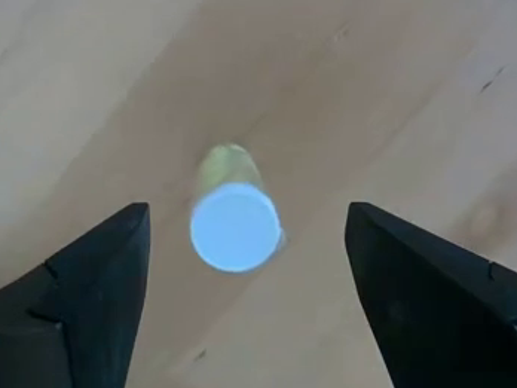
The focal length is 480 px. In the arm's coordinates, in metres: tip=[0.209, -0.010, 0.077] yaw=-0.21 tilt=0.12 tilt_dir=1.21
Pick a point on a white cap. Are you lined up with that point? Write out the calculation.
White cap: at (235, 220)
Going straight down, the gripper lands at: (233, 176)
Error right in the image ≈ 0.001 m
Error up in the image ≈ -0.012 m
Image right, in the arm's axes = (cos(yaw), sin(yaw)) = (cos(-0.21), sin(-0.21)) = (0.978, -0.208)
Image up, in the arm's axes = (-sin(yaw), cos(yaw)) = (0.208, 0.978)
Move = error right × image right + error up × image up = 0.001 × (0.978, -0.208) + (-0.012) × (0.208, 0.978) = (-0.002, -0.012) m
Goal = tip + move = (0.209, -0.010) + (-0.002, -0.012) = (0.207, -0.022) m
Distance to move = √((-0.002)² + (-0.012)²) = 0.012 m
Lined up (within 0.02 m)? 0.012 < 0.02, so yes
